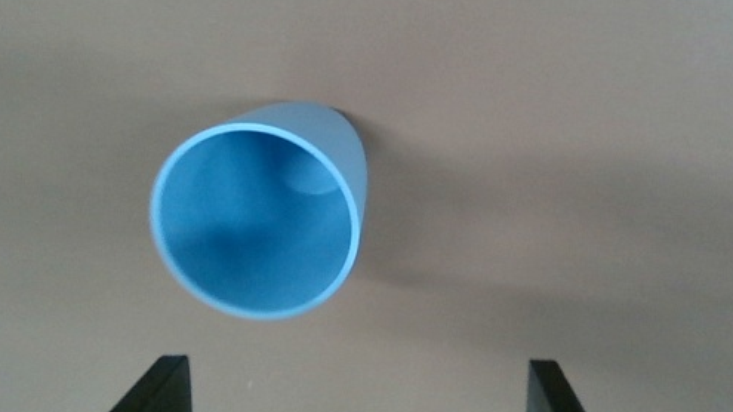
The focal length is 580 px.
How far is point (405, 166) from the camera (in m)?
0.309
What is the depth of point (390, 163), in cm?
30.9
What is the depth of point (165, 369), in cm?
13.8
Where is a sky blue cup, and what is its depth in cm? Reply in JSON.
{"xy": [258, 202], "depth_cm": 28.7}
